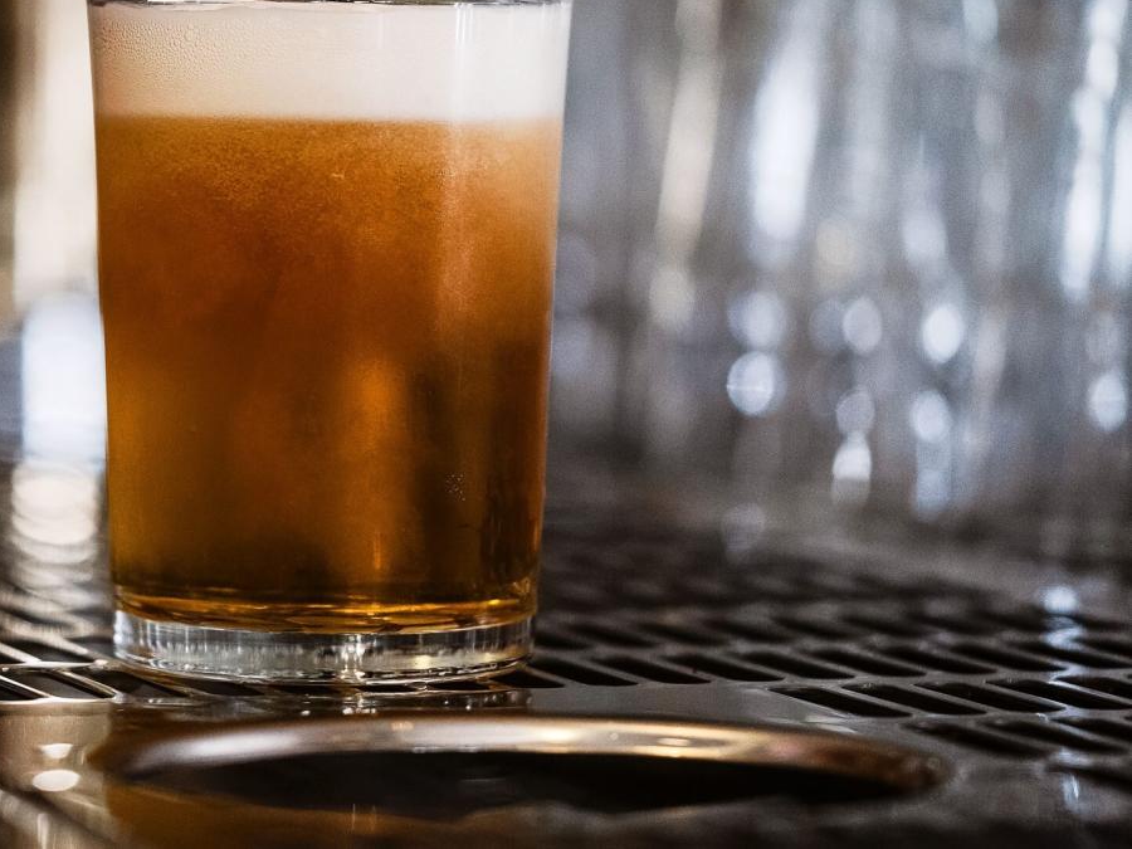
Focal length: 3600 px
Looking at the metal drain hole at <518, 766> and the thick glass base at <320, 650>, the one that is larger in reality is the metal drain hole.
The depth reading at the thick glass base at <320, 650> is 50.0cm.
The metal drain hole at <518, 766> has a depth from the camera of 45.4cm.
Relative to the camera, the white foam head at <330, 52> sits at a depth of 50.2cm.
